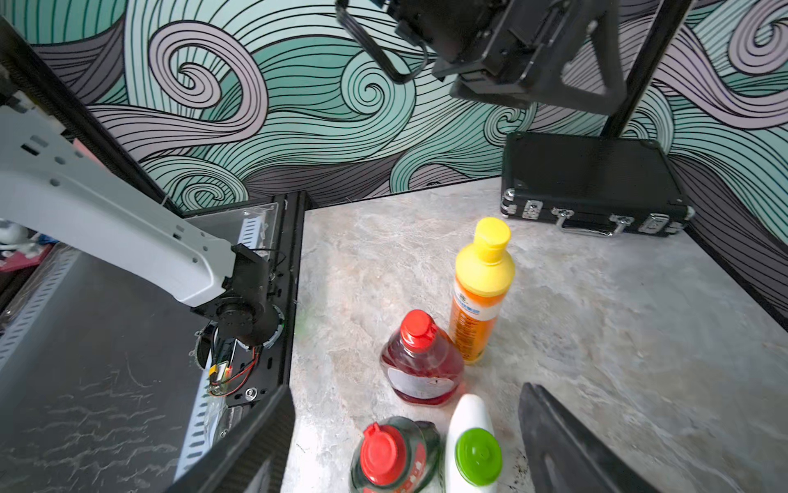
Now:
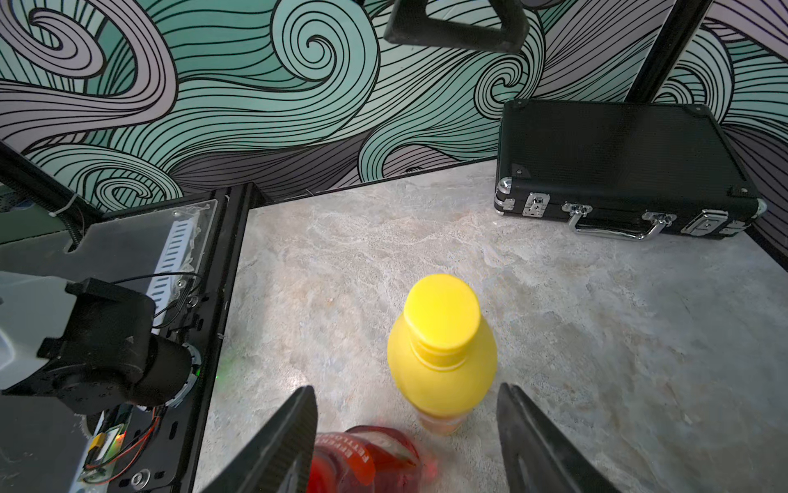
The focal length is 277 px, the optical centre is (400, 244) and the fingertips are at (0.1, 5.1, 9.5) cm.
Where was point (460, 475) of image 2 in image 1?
[482, 390]
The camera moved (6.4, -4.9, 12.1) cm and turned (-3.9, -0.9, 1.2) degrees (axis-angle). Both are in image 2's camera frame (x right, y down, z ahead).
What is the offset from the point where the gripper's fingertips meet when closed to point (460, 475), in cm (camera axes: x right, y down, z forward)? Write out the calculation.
Match in image 1: (482, 390)
Lens distortion: small
With the camera's turn undone = (482, 390) rotated by (3.9, 0.9, -1.2) degrees = (487, 366)
Parallax in y = 366 - 475 = -109 px
Pixels from centre = 366 - 244 = 122 px
Depth = (focal length * move down - pixels from centre * move ahead) / parallax = (277 * (-4.9) - 122 * 12.1) / (-109) = (-1357.3 - 1476.2) / (-109) = -2833.5 / (-109) = 26.0 cm
Right of the camera ≈ 5.6 cm
Down from the camera ≈ 20.2 cm
From the fingertips = (right, down, depth) - fingertips = (5.6, 20.2, 26.0) - (0.1, 5.1, 9.5) = (5.5, 15.1, 16.5) cm
Between the fingers? no
